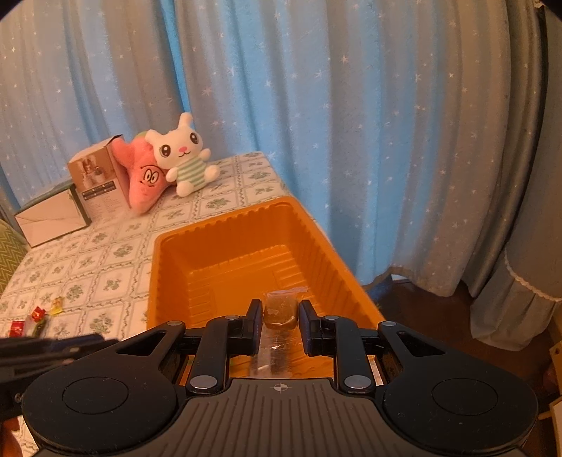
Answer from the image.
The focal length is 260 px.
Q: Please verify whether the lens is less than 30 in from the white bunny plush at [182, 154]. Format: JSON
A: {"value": true}
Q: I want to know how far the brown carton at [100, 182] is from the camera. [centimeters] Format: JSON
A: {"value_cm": 54}
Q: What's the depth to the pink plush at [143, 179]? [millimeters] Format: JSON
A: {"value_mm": 562}
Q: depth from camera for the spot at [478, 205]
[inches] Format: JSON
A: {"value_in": 30}
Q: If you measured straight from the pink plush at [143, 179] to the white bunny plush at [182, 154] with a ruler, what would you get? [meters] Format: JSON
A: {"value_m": 0.12}
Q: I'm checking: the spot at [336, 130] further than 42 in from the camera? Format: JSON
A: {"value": false}
